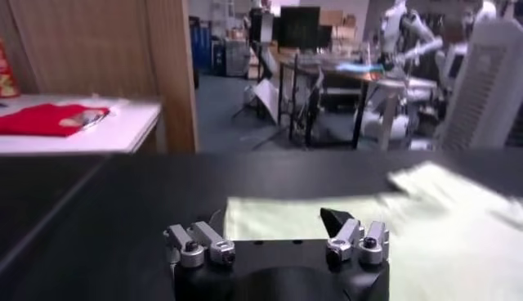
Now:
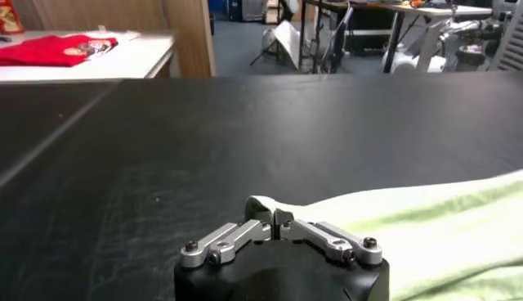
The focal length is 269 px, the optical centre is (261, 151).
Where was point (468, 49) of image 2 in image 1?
[426, 110]
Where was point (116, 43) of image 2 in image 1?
[108, 112]
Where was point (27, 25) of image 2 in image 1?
[22, 89]
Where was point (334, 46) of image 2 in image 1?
[309, 106]
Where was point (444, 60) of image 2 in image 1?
[407, 118]
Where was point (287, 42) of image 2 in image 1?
[266, 100]
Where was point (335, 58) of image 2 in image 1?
[310, 116]
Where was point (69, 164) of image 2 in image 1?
[67, 242]
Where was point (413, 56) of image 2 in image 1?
[380, 116]
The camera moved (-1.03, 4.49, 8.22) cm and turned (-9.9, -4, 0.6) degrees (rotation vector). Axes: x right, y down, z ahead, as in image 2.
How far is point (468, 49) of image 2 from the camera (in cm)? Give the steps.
Same point in image 1: (426, 110)
Lens distortion: small
Without the rotation = (426, 110) rotated by (9.9, 4, -0.6) degrees = (461, 55)
Parallax in x = 461 - 468 = -7 px, too small to triangulate
Estimated depth ≈ 270.5 cm
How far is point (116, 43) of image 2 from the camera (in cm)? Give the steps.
Same point in image 1: (108, 112)
Lens distortion: small
Without the rotation = (108, 112) rotated by (9.9, 4, -0.6) degrees = (126, 67)
Parallax in y = 67 - 43 = 24 px
Pixels from centre = 67 - 151 = -84 px
Depth = (focal length × move down - pixels from centre × move ahead) / parallax = (269 × 4.49 - (-84) × 8.22) / 24 = (1207.81 - (-690.48)) / 24 = 1898.29 / 24 = 79.1 cm
